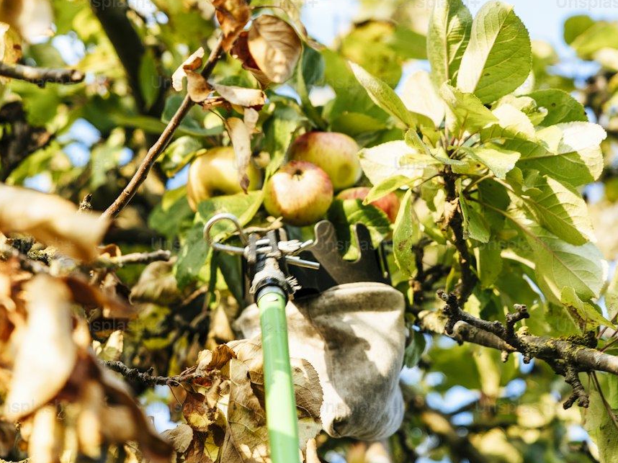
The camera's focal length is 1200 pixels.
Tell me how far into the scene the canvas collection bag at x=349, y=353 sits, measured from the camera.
about 0.904 m
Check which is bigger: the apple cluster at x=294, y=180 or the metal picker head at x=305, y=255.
the apple cluster
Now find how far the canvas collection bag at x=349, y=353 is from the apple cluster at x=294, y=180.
about 0.158 m
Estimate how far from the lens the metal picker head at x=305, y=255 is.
about 0.953 m
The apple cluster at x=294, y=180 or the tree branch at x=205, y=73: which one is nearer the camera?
the tree branch
